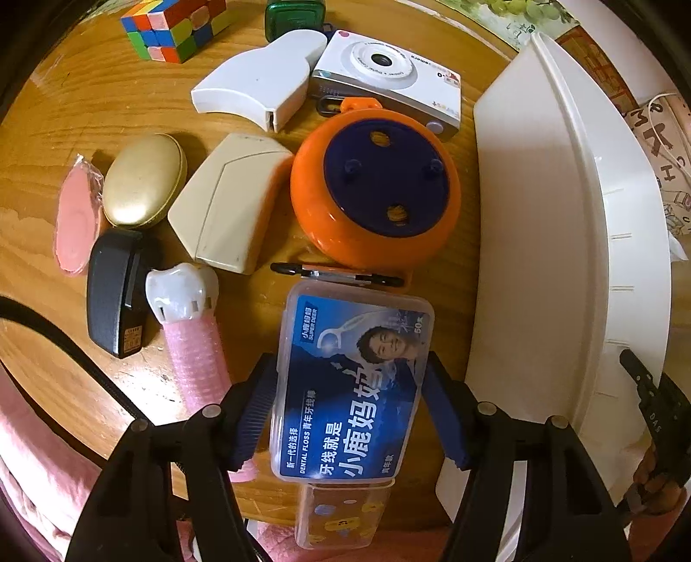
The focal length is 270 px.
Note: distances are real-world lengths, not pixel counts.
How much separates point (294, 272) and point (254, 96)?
0.09 meters

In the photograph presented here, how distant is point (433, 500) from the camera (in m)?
0.14

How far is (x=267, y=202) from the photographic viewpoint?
9.9cm

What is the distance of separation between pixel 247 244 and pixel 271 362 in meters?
0.05

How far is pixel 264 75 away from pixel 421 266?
133 millimetres

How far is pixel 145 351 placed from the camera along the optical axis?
0.356 ft

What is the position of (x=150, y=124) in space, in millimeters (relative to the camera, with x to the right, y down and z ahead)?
(-120, -100, 106)

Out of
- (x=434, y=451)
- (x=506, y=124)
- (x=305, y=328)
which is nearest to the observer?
(x=305, y=328)

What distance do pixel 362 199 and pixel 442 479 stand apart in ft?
0.58

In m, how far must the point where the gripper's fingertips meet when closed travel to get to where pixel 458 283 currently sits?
0.08

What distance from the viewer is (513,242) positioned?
0.357ft

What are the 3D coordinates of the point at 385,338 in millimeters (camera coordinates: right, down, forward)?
(14, 18, 97)

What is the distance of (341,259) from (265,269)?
0.134ft

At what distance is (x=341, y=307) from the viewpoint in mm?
94

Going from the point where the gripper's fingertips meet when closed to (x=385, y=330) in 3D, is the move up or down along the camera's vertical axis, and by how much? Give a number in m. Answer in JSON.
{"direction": "up", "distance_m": 0.019}

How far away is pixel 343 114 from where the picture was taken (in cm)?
9.6

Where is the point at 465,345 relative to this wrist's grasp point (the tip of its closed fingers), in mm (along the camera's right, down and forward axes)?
(71, -1, 14)

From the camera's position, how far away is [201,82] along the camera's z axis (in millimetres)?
92

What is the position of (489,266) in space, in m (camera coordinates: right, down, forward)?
(0.078, -0.012, 0.130)

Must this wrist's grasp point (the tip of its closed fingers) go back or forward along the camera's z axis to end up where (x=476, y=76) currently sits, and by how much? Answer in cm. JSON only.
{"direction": "forward", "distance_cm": 2.2}

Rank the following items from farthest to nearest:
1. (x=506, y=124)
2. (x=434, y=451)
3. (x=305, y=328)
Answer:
(x=434, y=451) > (x=506, y=124) > (x=305, y=328)

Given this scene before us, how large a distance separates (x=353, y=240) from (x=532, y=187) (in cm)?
9.3

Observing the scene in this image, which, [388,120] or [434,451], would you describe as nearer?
[388,120]

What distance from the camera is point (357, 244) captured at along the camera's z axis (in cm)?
9.7

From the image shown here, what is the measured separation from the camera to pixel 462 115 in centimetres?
14.7

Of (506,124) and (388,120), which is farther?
(506,124)
